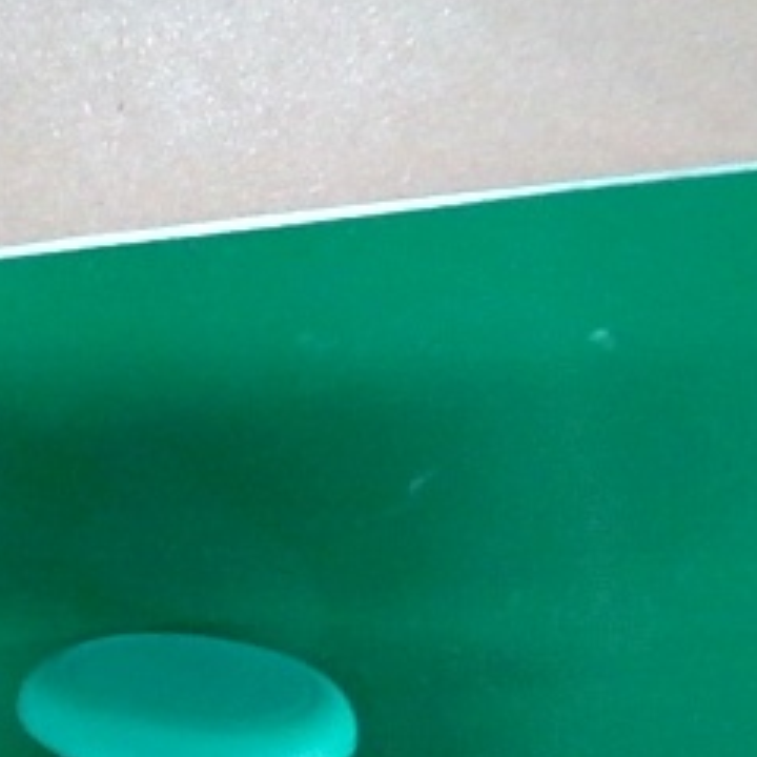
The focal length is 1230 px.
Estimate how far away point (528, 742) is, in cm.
16.0
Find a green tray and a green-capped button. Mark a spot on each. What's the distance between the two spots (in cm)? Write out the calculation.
Green tray: at (752, 537), depth ≈ 15.5 cm
Green-capped button: at (190, 727), depth ≈ 13.4 cm
Gap across the image ≈ 7.3 cm
Depth gap = 15.5 − 13.4 = 2.1 cm
Distance = √(gap across the image² + depth gap²) = √(7.3² + 2.1²) = 7.6 cm
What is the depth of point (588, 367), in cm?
14.9
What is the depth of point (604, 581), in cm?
15.5
